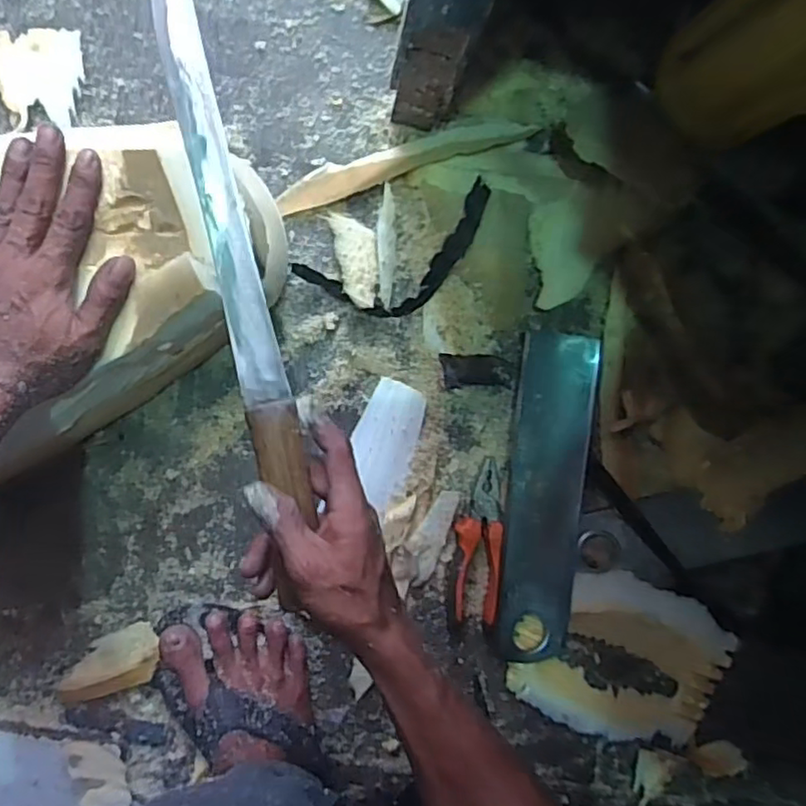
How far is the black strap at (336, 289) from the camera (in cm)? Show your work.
Edges: (298, 277), (489, 188)
True size ~ 19.0 cm
Apparent size = sqrt((489 - 298)**2 + (277 - 188)**2) = 211 px
Focal length ~ 630 px
Distance = focal length * true size / apparent size = 630 * 19.0 / 211 = 56.7 cm
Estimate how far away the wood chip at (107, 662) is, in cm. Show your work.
Edges: (56, 688), (158, 644)
True size ~ 10.2 cm
Apparent size = sqrt((158 - 56)**2 + (688 - 644)**2) = 111 px
Distance = focal length * true size / apparent size = 630 * 10.2 / 111 = 57.9 cm
